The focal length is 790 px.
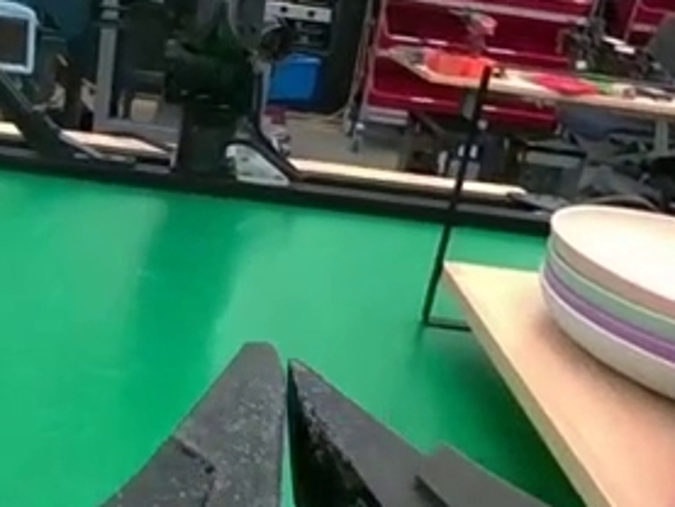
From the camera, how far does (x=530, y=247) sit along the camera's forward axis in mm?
755

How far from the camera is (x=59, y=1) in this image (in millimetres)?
2359

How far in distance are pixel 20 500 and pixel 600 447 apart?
9.60 inches

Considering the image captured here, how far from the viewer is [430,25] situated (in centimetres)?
370.9

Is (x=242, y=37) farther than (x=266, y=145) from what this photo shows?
No

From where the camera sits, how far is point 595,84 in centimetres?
320.5

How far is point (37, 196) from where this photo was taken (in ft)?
2.090

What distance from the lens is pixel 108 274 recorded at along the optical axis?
523 millimetres

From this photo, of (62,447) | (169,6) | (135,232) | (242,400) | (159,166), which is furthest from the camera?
(159,166)

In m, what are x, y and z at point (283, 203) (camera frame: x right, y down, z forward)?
(-0.052, -0.047, 0.739)

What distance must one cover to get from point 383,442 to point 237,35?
1.635ft

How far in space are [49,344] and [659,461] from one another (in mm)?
300

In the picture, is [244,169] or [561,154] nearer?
[244,169]

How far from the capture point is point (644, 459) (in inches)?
14.16

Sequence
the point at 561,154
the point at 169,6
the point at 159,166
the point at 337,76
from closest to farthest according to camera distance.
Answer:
the point at 169,6, the point at 159,166, the point at 561,154, the point at 337,76

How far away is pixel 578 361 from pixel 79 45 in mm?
2287

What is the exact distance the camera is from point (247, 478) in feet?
0.225

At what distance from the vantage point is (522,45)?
372.9 centimetres

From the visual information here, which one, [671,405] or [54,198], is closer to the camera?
[671,405]

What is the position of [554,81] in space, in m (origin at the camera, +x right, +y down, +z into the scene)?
(0.791, -0.647, 3.145)

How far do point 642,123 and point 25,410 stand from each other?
3.322m

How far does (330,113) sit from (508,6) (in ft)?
2.968

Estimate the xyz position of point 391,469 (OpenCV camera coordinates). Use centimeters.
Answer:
(0.4, 1.9, 7.3)
